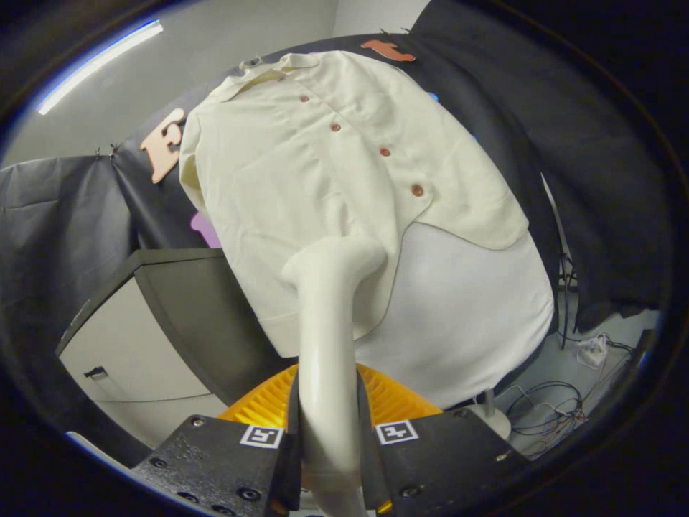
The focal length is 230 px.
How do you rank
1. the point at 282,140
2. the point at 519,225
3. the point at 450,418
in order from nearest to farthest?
the point at 450,418 < the point at 519,225 < the point at 282,140

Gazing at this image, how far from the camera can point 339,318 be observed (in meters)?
0.14

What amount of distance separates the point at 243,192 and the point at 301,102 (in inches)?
7.78

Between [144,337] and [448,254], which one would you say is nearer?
[144,337]

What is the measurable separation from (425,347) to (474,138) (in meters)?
0.34

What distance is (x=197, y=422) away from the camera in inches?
2.13

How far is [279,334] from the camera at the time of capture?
0.912ft

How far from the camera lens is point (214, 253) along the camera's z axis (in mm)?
282

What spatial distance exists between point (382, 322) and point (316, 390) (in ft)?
0.58

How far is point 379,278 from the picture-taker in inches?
10.64

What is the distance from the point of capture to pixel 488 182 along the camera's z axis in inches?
10.05

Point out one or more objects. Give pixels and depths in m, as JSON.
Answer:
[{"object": "small square white tag", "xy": [263, 435], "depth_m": 0.056}]

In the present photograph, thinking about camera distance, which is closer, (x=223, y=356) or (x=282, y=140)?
(x=223, y=356)

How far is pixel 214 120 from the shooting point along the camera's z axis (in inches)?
11.87

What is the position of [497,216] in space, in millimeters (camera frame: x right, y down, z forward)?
(197, -64, 253)

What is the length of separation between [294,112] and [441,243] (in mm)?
307

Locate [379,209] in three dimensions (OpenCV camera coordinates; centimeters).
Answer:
(4.2, -6.8, 27.7)

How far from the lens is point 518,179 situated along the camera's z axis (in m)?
0.61
